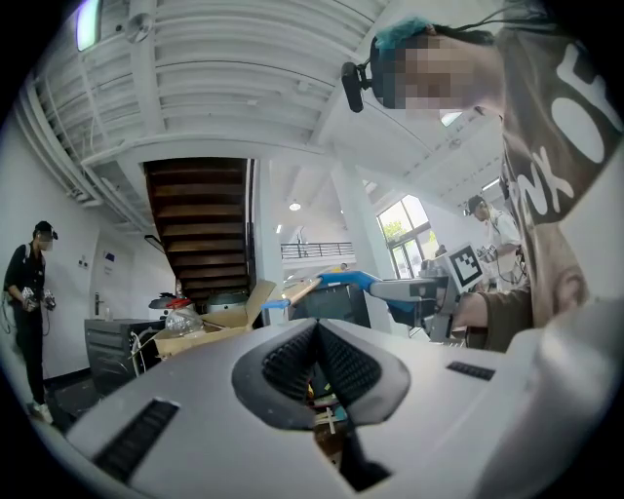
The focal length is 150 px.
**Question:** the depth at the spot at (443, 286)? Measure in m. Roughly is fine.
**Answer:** It's 0.2 m away.

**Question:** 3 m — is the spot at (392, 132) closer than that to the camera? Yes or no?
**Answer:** yes

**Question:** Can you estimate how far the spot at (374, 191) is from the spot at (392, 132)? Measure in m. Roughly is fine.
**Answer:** approx 4.7 m

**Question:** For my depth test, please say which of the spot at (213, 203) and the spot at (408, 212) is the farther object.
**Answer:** The spot at (408, 212) is further.

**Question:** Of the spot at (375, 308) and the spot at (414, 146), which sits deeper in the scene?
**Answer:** The spot at (414, 146) is further away.

